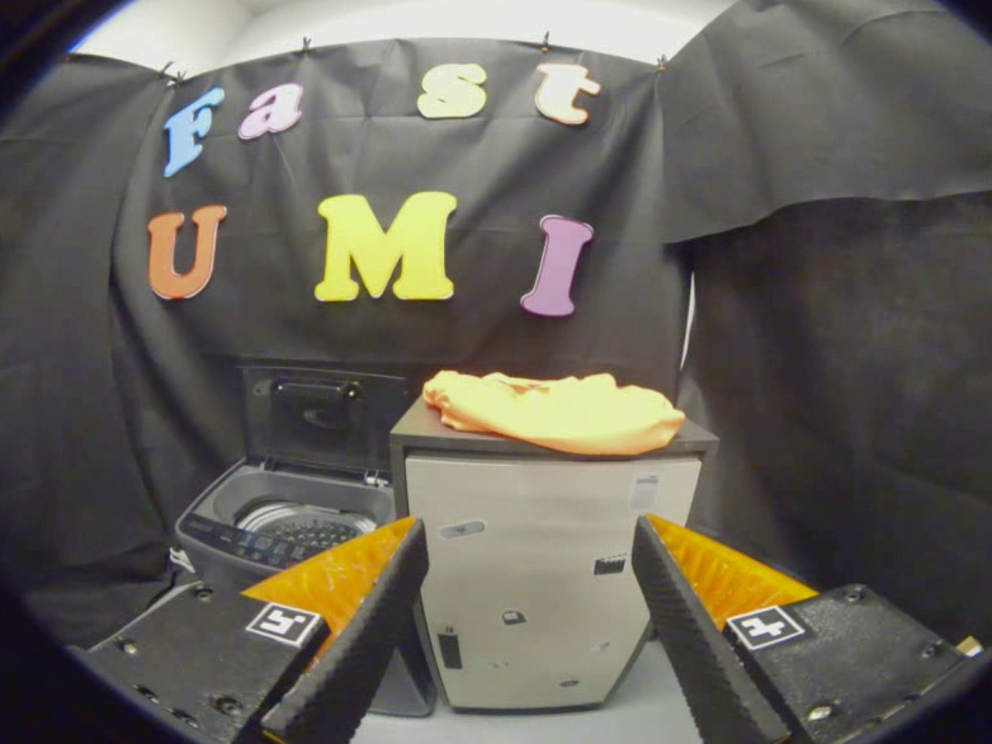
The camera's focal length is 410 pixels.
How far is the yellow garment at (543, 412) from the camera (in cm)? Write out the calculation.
Real size: about 28.4 cm
Edge pixels: (440, 411), (683, 415)
Size in pixels = sqrt((683 - 440)^2 + (415 - 411)^2) = 243 px
Depth = focal length * real size / size in pixels = 410 * 28.4 / 243 = 47.9 cm
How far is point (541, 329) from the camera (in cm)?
103.9
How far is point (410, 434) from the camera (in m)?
0.426
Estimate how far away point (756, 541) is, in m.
0.704
